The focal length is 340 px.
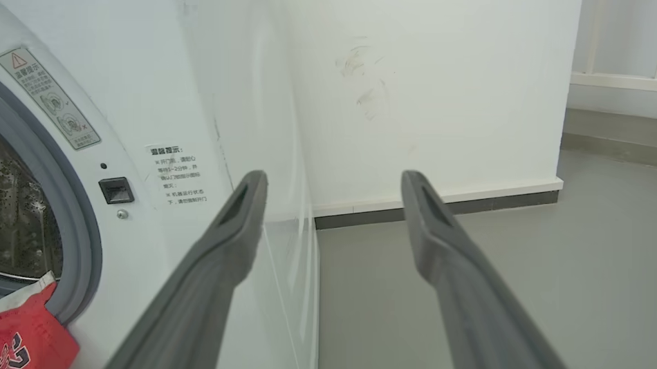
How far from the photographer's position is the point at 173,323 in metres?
0.065

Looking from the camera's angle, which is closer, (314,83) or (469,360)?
(469,360)

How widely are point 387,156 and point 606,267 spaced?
1.830ft

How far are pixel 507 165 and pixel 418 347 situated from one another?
1.820 ft

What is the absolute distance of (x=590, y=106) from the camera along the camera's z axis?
133.2 centimetres

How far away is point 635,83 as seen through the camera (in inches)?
46.35

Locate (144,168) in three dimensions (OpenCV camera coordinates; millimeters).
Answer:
(-135, -12, 250)

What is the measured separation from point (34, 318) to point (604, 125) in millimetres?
1655

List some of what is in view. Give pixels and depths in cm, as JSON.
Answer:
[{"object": "white wall", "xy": [427, 55], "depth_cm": 79.9}, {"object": "red garment", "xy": [6, 358], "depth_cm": 33.3}, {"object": "washing machine", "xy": [164, 88], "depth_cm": 22.2}]

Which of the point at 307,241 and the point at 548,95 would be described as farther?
the point at 548,95

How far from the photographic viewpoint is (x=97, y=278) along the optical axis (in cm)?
33.0

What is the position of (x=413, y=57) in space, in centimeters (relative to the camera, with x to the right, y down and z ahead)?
(20.6, -30.8, 80.2)

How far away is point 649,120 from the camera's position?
4.011 feet

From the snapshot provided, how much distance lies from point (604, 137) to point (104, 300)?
148.8cm

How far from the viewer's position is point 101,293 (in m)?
0.339

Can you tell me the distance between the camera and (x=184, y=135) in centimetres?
23.8

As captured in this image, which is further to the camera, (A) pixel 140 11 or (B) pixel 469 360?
(A) pixel 140 11

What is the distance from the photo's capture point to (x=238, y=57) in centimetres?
31.1
